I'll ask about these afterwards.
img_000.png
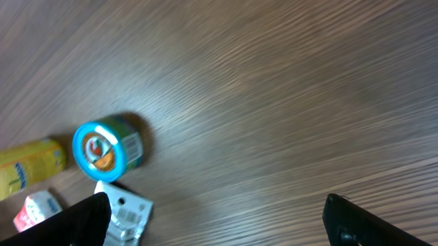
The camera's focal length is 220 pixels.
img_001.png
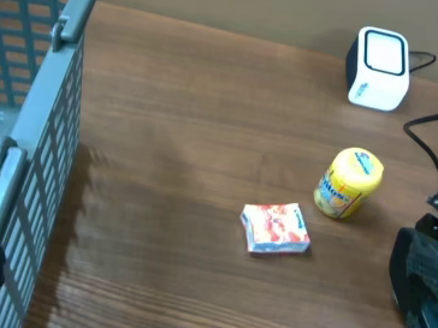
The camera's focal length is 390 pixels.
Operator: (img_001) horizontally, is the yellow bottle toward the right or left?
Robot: Right
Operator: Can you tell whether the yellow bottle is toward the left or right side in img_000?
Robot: Left
